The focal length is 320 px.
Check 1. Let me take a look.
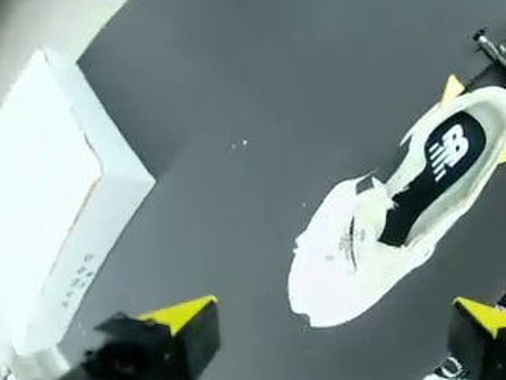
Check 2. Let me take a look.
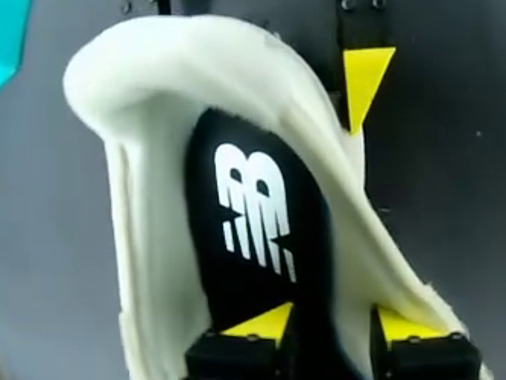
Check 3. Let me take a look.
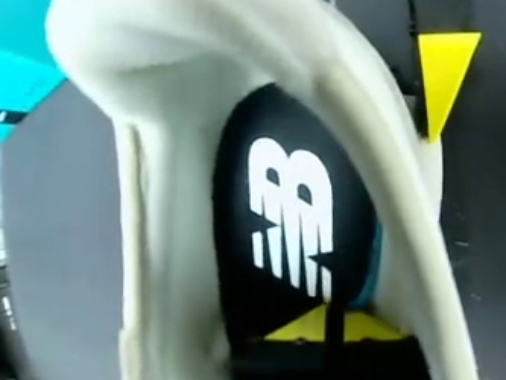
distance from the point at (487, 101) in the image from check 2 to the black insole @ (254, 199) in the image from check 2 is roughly 13 centimeters
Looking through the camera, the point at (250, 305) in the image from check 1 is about 36 centimeters away.
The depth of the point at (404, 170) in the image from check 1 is 24 centimeters.
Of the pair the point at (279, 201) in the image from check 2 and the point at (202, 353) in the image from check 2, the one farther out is the point at (279, 201) in the image from check 2.
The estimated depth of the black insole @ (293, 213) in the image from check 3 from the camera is 11 centimeters.
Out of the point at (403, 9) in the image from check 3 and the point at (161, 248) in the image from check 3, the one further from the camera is the point at (403, 9) in the image from check 3.
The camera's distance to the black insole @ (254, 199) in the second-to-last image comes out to 13 centimeters.
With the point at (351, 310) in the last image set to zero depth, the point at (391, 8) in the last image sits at 3 centimeters.
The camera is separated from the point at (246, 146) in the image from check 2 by 13 centimeters.
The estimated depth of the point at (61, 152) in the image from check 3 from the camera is 26 centimeters.
